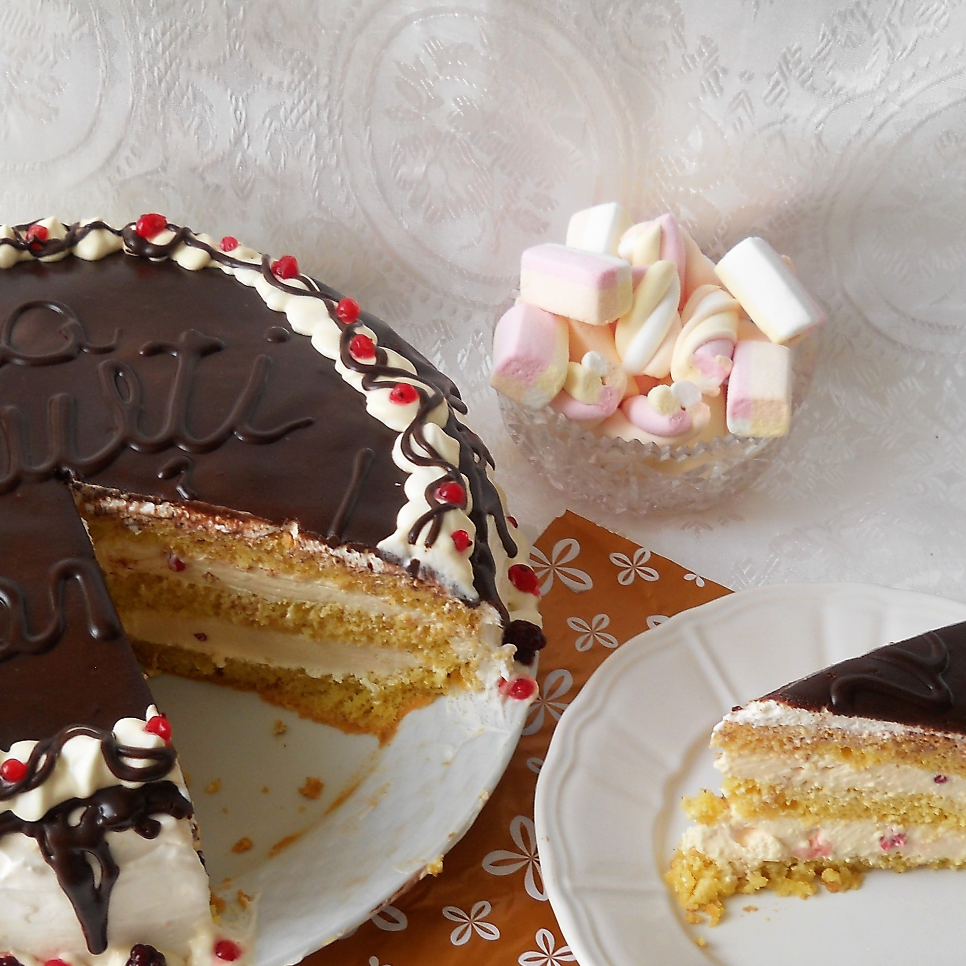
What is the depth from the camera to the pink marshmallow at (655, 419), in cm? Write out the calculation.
Edge pixels: (620, 408), (691, 421)
Actual size across the line of sight ≈ 2.6 cm
Size in pixels = √((691 - 620)² + (421 - 408)²) = 72 px
Focal length ≈ 1880 px
Distance from the camera = focal length × actual size / size in pixels = 1880 × 2.6 / 72 = 67.9 cm
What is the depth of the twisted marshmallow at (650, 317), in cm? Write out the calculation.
Edge pixels: (676, 268), (622, 364)
Actual size across the line of sight ≈ 3.8 cm
Size in pixels = √((676 - 622)² + (364 - 268)²) = 110 px
Distance from the camera = focal length × actual size / size in pixels = 1880 × 3.8 / 110 = 64.9 cm
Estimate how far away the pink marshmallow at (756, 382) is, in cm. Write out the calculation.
Edge pixels: (764, 338), (756, 437)
Actual size across the line of sight ≈ 3.6 cm
Size in pixels = √((764 - 756)² + (437 - 338)²) = 99 px
Distance from the camera = focal length × actual size / size in pixels = 1880 × 3.6 / 99 = 68.4 cm
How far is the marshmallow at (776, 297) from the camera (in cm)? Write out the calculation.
Edge pixels: (733, 247), (804, 334)
Actual size across the line of sight ≈ 4.2 cm
Size in pixels = √((804 - 733)² + (334 - 247)²) = 112 px
Distance from the camera = focal length × actual size / size in pixels = 1880 × 4.2 / 112 = 70.5 cm
